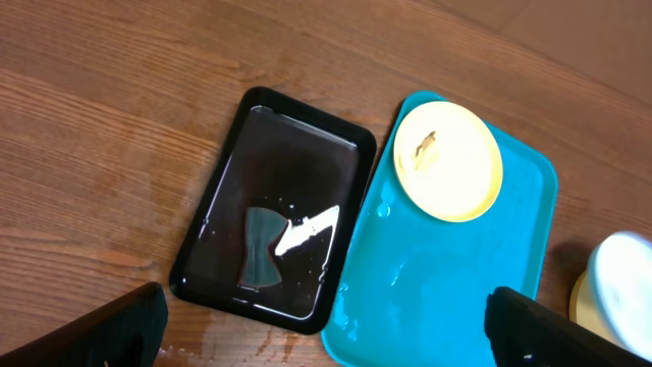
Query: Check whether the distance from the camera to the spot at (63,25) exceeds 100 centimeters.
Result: Nope.
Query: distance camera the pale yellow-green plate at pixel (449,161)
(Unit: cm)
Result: Close to 51.9 centimeters.
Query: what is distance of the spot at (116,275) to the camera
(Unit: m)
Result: The spot at (116,275) sits about 0.370 meters away.
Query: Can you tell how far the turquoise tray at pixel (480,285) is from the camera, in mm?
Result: The camera is 490 millimeters from the turquoise tray at pixel (480,285).
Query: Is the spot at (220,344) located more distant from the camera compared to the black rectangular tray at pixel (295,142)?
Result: Nope.
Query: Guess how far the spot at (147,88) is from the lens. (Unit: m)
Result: That's 0.422 meters.
